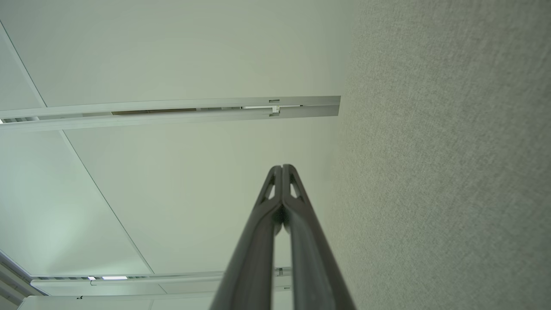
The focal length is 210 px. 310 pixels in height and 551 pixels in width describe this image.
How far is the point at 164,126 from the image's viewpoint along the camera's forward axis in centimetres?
76.2

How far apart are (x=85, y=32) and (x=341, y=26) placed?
29.07 inches

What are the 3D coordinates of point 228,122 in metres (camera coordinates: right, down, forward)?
(-0.169, -0.116, 0.760)

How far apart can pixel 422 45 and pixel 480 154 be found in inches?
4.04

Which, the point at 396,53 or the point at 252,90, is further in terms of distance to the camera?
the point at 252,90

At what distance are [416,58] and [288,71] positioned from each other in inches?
20.39

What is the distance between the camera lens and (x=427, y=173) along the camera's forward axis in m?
0.176

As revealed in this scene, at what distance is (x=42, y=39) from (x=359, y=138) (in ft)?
3.028

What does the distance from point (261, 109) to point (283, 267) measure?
0.973m

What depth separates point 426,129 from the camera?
17.5 centimetres

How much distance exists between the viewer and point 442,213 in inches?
6.41

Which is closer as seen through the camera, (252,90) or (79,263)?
(252,90)

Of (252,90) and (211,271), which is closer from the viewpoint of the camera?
(252,90)

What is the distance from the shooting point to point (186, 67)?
649mm

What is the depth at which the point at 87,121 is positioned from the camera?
732mm

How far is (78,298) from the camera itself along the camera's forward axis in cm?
140.9

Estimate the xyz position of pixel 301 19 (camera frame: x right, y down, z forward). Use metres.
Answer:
(0.071, -0.377, 0.585)

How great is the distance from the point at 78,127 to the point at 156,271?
3.223 feet

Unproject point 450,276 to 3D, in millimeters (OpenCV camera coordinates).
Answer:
(133, 93, 158)

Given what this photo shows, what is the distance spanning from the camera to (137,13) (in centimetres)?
56.4

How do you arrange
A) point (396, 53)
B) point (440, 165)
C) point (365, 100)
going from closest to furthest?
point (440, 165)
point (396, 53)
point (365, 100)

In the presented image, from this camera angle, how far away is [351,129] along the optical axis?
335 mm

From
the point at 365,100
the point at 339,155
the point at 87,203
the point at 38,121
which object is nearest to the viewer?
the point at 365,100
